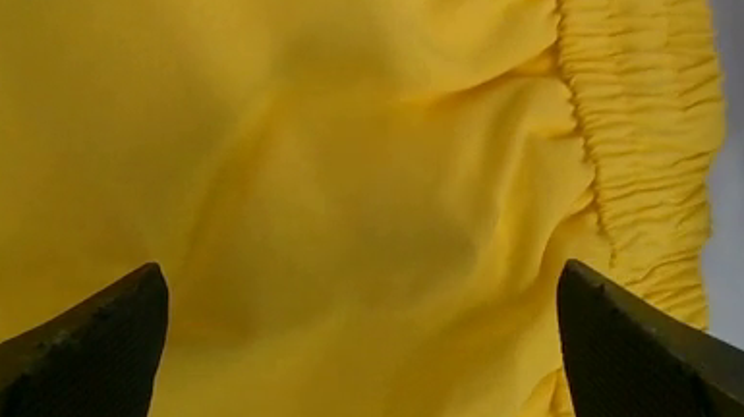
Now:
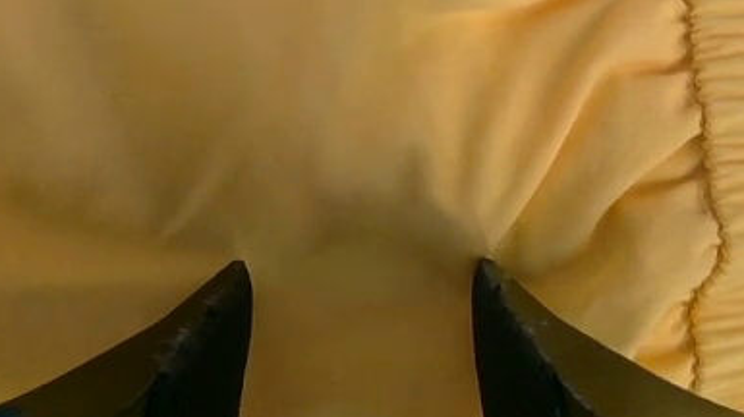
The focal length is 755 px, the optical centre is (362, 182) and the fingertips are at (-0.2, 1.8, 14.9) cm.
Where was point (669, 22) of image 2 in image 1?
[564, 102]
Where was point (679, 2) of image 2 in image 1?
[565, 90]
